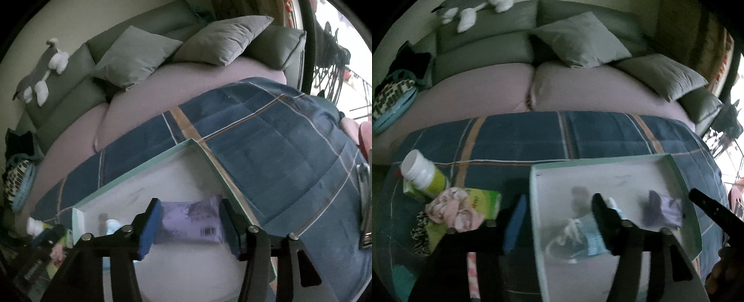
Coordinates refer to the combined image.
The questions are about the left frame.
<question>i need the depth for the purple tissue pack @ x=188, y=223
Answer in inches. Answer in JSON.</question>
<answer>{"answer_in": 6.4}</answer>
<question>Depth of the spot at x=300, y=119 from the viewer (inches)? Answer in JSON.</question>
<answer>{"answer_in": 7.5}</answer>
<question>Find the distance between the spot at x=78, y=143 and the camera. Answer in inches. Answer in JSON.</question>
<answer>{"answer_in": 18.5}</answer>
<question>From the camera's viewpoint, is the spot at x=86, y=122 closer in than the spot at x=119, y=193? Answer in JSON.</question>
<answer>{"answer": false}</answer>
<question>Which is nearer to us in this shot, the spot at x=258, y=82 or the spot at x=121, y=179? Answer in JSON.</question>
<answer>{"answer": "spot at x=121, y=179"}</answer>
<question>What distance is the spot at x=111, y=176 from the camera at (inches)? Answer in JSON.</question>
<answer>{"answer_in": 10.6}</answer>
